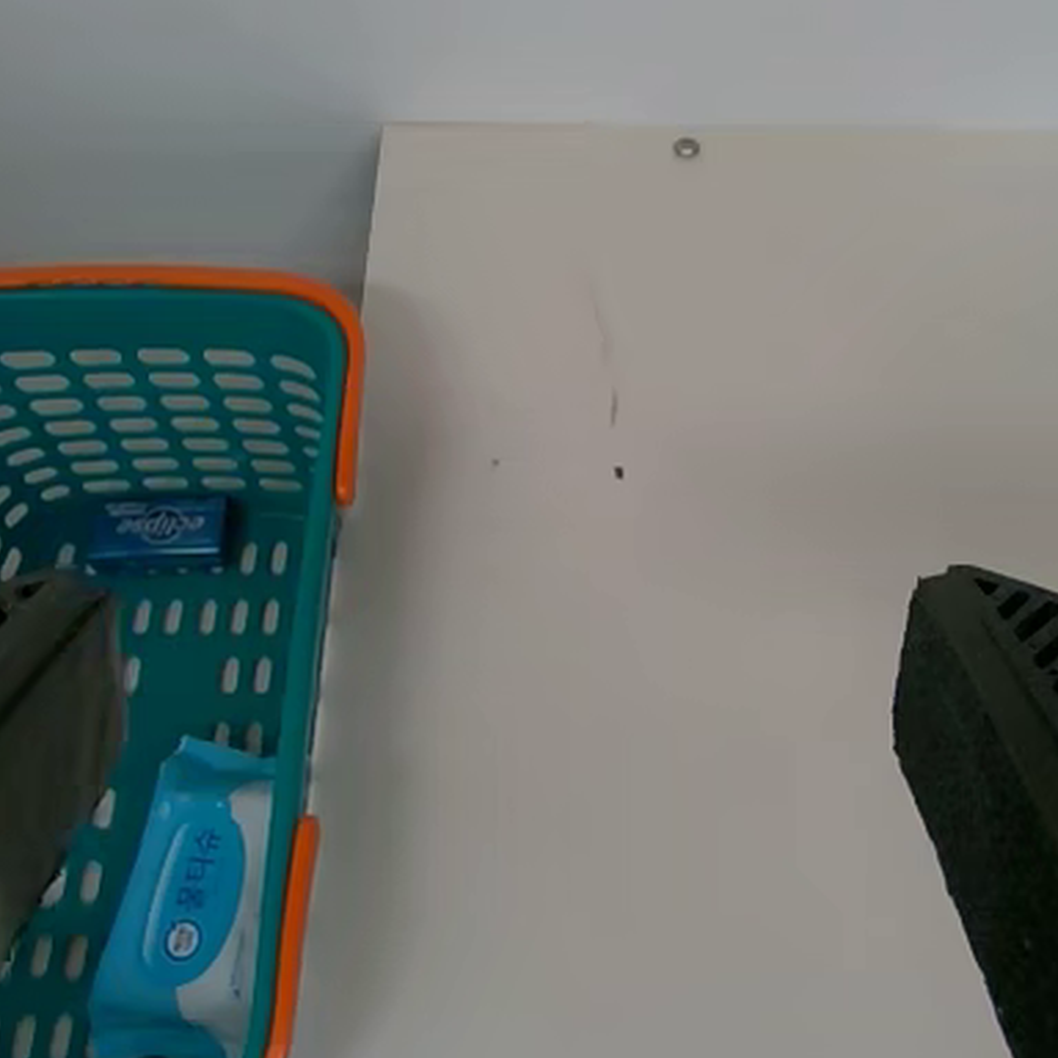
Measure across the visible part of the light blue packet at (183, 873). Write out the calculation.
Actual span ≈ 14.5 cm
Opposite edges: (165, 1057), (197, 739)
Span in pixels = √((197 - 165)² + (1057 - 739)²) = 320 px
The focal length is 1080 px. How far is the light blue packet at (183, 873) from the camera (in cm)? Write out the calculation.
Depth = focal length × actual span / span in pixels = 1080 × 14.5 / 320 = 48.9 cm
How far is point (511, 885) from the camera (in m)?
0.416
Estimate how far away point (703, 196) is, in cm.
57.5
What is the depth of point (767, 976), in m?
0.402
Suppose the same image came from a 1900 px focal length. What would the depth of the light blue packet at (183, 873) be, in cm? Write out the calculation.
Depth = focal length × actual span / span in pixels = 1900 × 14.5 / 320 = 86.1 cm
